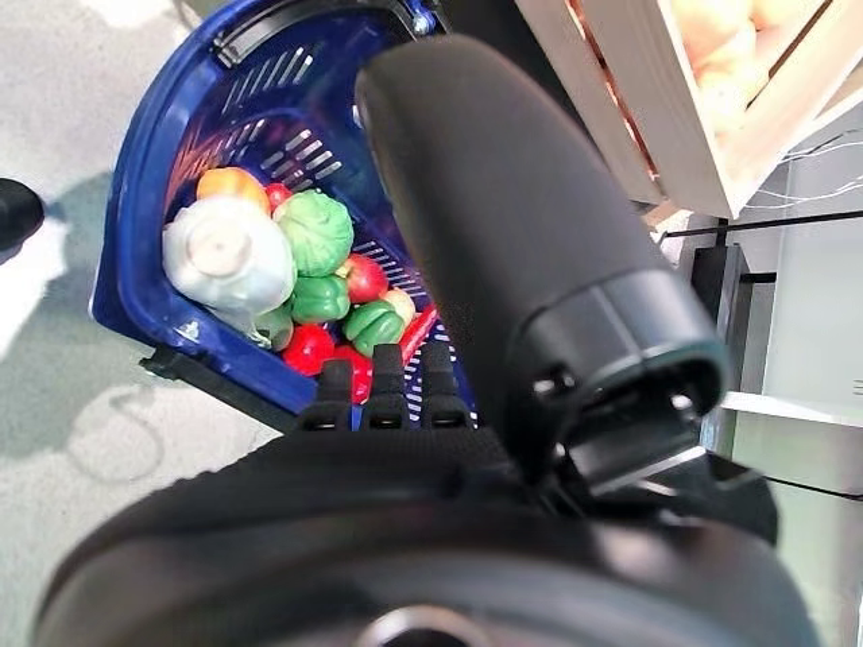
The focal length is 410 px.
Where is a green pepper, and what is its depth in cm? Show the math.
Pixel: (375, 324)
Opposite edges: (353, 342), (396, 311)
Span in the image = √((396 - 353)² + (342 - 311)²) = 53 px
Actual span ≈ 6.9 cm
Depth = focal length × actual span / span in the image = 410 × 6.9 / 53 = 53.4 cm
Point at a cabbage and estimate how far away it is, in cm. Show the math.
Pixel: (313, 219)
Opposite edges: (301, 193), (335, 268)
Span in the image = √((335 - 301)² + (268 - 193)²) = 82 px
Actual span ≈ 9.1 cm
Depth = focal length × actual span / span in the image = 410 × 9.1 / 82 = 45.5 cm
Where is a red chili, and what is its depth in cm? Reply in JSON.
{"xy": [310, 349], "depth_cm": 49.9}
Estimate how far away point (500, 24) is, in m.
0.357
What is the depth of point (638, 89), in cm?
32.9
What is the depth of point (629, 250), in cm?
5.5
